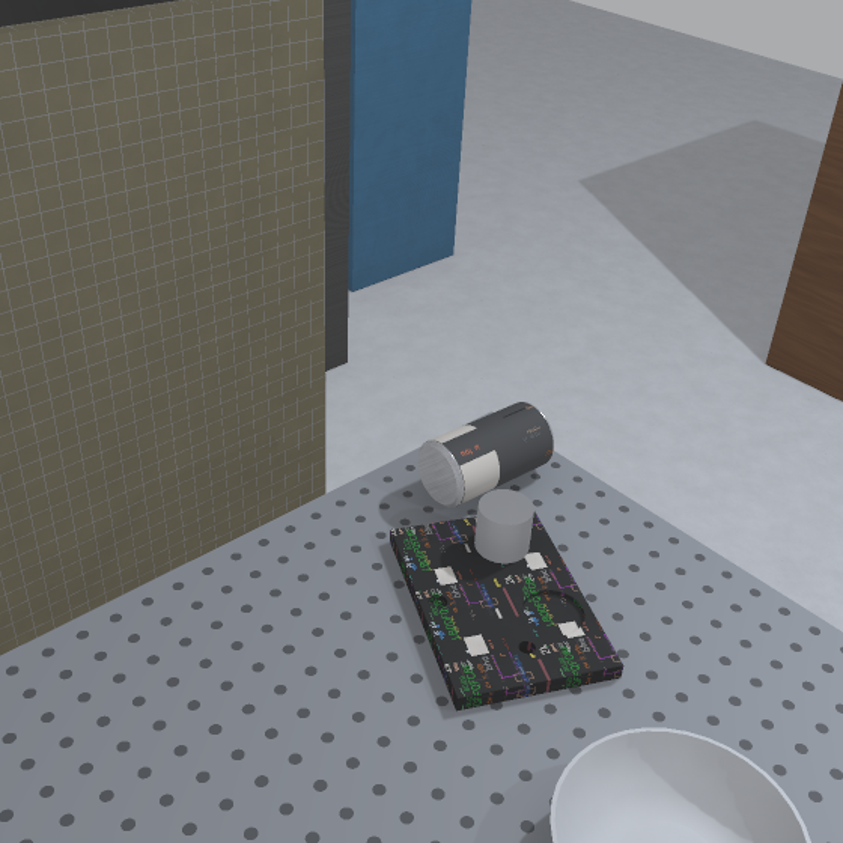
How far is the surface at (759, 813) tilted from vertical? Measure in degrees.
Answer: about 41 degrees
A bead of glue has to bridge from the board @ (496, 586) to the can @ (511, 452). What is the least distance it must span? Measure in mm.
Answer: about 17 mm
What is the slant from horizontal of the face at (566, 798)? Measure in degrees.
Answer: about 58 degrees
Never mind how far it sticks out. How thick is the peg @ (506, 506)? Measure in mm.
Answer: about 48 mm
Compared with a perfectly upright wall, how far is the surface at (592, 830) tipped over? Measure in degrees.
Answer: about 55 degrees
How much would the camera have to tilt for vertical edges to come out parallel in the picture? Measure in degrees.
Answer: about 35 degrees
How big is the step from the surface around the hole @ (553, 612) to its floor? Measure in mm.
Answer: about 4 mm
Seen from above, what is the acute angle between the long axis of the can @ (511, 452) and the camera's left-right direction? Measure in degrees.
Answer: about 38 degrees
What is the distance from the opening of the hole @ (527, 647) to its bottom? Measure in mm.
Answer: about 10 mm
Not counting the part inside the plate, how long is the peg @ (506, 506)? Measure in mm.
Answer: about 43 mm
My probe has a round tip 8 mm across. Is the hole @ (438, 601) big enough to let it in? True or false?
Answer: true
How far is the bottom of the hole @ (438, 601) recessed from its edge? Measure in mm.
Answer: about 6 mm
